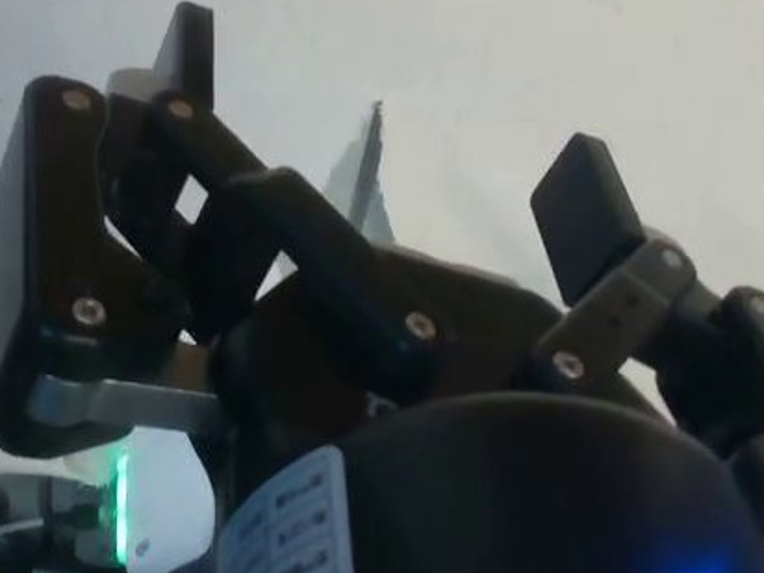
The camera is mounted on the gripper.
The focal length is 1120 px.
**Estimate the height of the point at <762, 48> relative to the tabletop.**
0.0 centimetres

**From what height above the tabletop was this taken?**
40.5 centimetres

